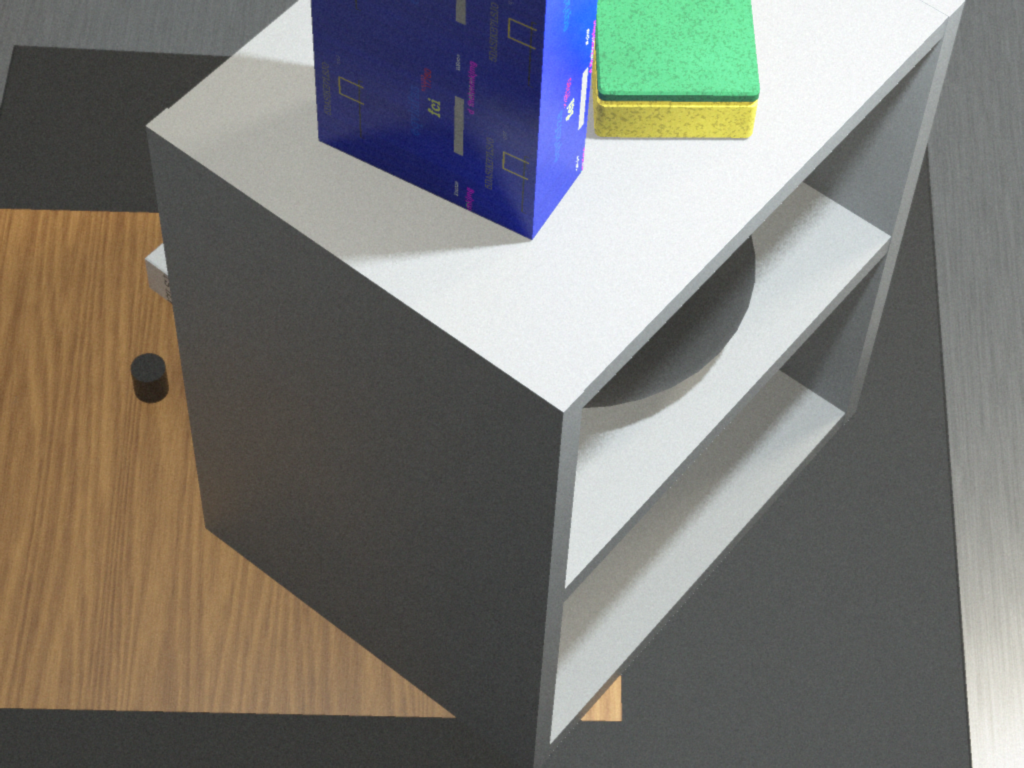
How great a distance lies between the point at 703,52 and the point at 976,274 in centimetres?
117.6

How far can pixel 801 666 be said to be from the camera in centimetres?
119.1

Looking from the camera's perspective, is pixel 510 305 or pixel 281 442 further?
pixel 281 442

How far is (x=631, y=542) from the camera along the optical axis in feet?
3.981

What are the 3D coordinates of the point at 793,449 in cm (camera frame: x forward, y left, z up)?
(124.8, -14.6, -3.4)

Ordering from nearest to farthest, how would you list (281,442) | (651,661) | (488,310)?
(488,310)
(281,442)
(651,661)

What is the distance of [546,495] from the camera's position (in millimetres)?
948

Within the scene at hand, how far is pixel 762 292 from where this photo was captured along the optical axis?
111.6 centimetres

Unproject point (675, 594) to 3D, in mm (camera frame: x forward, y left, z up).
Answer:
(1197, -82, -105)

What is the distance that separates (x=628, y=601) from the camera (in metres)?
1.194

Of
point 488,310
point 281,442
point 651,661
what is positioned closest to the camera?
point 488,310

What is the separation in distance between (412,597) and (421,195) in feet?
0.764

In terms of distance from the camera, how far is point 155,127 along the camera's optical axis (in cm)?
96.5

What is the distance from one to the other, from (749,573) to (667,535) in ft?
0.152

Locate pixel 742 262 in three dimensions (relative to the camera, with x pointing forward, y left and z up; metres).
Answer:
(1.100, -0.106, 0.056)

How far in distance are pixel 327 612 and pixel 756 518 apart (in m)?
0.225

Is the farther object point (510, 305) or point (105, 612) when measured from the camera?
point (105, 612)

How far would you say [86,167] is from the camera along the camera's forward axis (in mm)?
1356

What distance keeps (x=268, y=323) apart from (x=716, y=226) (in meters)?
0.198

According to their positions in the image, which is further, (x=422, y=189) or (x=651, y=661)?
(x=651, y=661)

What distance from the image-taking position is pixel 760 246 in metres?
1.132

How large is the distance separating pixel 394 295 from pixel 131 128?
1.629 ft

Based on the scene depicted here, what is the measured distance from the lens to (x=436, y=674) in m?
1.149
